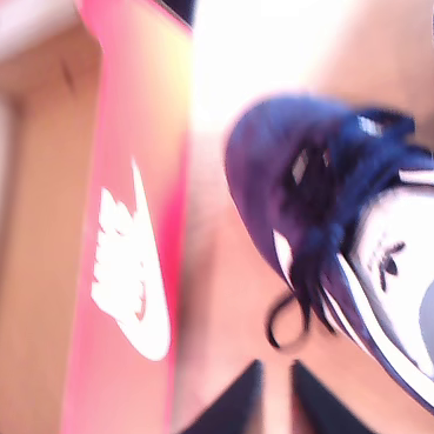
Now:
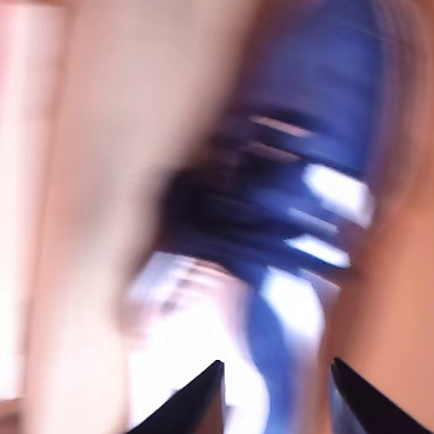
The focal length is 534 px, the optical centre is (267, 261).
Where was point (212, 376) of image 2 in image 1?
on the gripper
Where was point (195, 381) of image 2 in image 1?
on the gripper
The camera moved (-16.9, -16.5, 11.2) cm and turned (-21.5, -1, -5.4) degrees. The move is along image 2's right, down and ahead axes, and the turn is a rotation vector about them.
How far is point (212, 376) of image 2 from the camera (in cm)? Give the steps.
Same point in image 1: it moves with the camera, so can't triangulate
Estimated depth: about 11.9 cm
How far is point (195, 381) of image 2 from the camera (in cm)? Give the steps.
Same point in image 1: it moves with the camera, so can't triangulate
Estimated depth: about 11.7 cm
